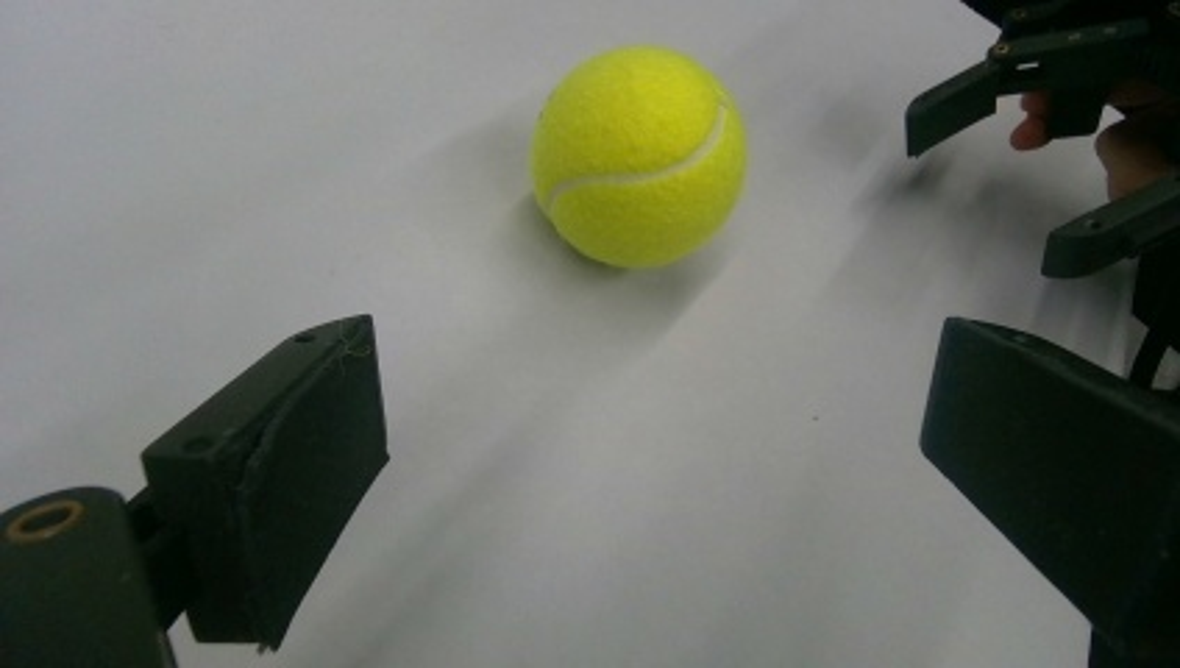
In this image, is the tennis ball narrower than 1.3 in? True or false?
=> False.
